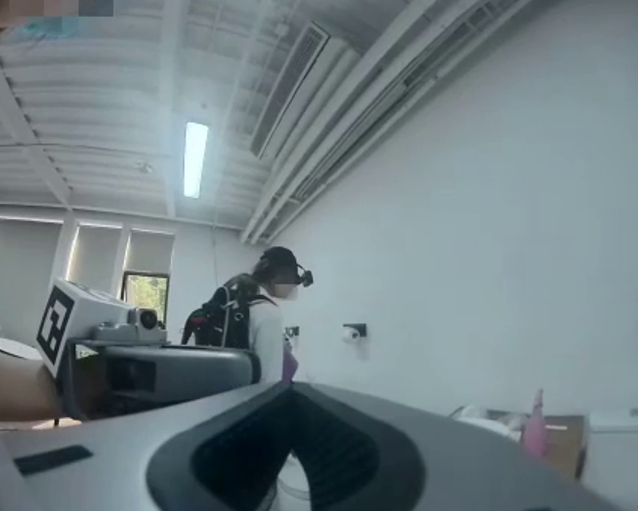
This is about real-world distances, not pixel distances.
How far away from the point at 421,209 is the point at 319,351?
4.946 ft

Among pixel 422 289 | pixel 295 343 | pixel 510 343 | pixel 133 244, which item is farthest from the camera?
pixel 133 244

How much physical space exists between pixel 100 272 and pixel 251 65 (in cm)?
321.0

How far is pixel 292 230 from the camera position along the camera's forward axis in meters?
2.926

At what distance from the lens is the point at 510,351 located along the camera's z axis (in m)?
0.777

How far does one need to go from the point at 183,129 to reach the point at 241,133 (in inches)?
21.09

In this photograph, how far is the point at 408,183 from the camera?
1.421m

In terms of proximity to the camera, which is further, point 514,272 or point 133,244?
point 133,244

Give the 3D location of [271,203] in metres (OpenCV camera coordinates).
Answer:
(-0.576, -0.642, 2.727)

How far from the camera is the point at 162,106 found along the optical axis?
1.331 m

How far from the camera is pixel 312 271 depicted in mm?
2361

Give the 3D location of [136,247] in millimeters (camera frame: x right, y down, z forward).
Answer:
(-2679, -166, 2814)

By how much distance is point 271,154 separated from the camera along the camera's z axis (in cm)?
202.6

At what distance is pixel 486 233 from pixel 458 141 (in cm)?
55.3

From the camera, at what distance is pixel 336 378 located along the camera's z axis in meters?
1.766

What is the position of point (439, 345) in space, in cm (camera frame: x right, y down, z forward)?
(64.3, 46.7, 108.5)

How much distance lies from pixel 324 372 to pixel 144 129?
2786mm

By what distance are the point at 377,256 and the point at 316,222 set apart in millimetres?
997

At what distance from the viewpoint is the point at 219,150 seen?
2089 millimetres

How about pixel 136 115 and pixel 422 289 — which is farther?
pixel 136 115

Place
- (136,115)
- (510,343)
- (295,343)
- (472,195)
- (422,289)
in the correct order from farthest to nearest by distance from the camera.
(295,343), (136,115), (422,289), (472,195), (510,343)

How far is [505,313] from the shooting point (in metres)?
0.832

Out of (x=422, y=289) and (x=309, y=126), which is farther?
(x=309, y=126)
